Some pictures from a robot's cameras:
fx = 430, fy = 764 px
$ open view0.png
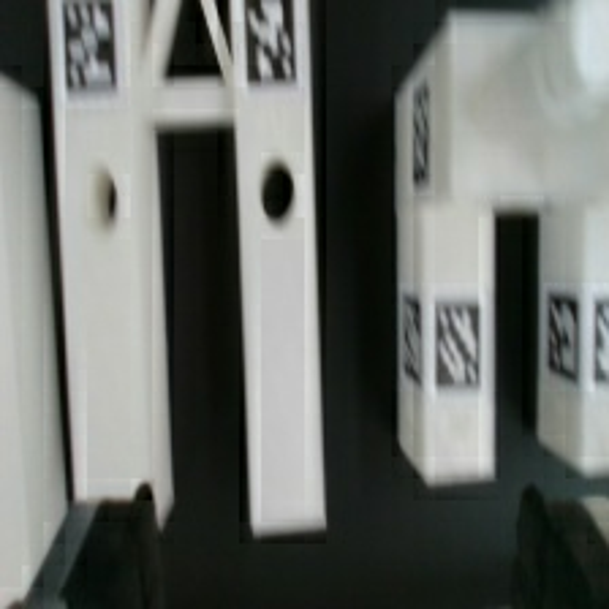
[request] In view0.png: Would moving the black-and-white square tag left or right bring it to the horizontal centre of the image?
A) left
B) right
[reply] A
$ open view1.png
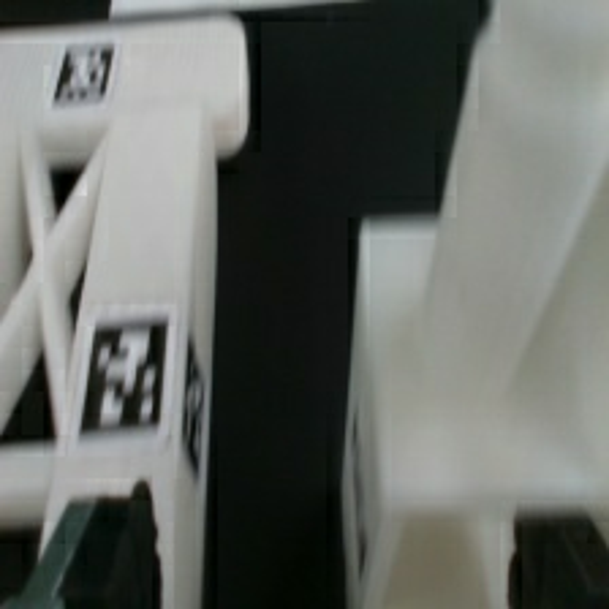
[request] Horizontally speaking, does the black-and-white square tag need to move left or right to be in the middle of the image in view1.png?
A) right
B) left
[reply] A
